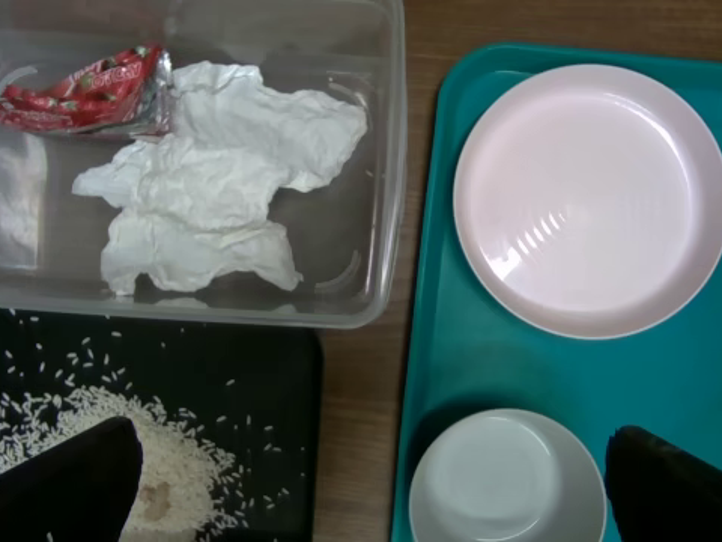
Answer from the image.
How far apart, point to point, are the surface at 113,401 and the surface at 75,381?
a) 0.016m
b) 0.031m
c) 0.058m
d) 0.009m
b)
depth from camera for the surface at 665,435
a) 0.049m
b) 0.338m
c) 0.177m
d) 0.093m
b)
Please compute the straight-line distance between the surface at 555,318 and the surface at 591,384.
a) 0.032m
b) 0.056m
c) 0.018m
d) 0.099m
b)
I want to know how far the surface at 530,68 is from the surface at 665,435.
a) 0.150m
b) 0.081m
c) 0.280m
c)
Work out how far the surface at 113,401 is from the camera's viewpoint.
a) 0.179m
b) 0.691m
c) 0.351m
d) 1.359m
c)
